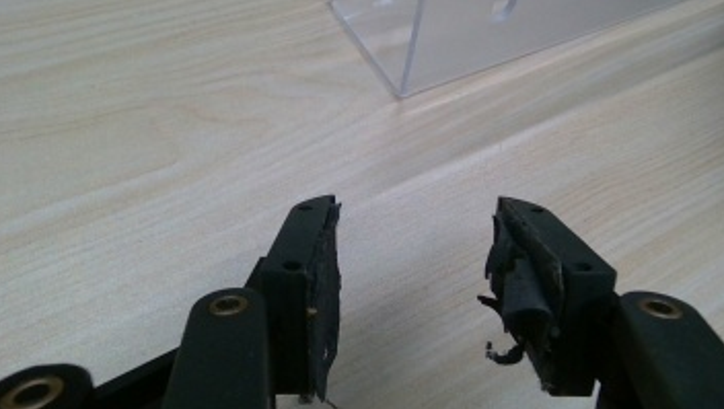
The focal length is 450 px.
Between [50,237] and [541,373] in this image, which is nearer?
[541,373]

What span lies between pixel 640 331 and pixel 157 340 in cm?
11.8

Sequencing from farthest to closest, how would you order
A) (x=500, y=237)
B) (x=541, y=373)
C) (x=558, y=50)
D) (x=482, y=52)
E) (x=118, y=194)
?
1. (x=558, y=50)
2. (x=482, y=52)
3. (x=118, y=194)
4. (x=500, y=237)
5. (x=541, y=373)

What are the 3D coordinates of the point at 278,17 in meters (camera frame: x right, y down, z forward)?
(-0.036, -0.081, 0.195)

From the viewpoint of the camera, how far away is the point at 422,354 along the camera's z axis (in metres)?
0.13

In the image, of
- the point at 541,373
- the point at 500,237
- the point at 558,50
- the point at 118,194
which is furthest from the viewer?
the point at 558,50

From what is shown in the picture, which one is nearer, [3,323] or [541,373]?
[541,373]

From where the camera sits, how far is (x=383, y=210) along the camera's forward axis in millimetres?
152

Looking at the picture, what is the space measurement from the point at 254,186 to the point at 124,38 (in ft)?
0.29

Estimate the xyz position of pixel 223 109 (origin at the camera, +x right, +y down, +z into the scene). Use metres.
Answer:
(-0.051, -0.035, 0.168)

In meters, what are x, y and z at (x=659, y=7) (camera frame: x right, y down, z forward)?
(0.146, -0.097, 0.214)

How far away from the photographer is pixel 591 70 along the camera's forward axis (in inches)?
7.62

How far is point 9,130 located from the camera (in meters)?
0.16

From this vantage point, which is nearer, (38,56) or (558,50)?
(38,56)

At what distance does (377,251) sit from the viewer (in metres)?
0.14

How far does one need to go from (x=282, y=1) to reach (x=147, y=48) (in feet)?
0.20

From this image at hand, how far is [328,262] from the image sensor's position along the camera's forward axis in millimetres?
90

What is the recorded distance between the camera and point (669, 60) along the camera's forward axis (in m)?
0.20

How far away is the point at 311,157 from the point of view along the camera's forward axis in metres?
0.16

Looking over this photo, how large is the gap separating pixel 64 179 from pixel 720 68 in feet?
0.90

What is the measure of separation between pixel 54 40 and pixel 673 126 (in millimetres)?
253

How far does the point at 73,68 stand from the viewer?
17.3 cm

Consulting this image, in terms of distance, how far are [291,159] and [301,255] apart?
0.286 ft
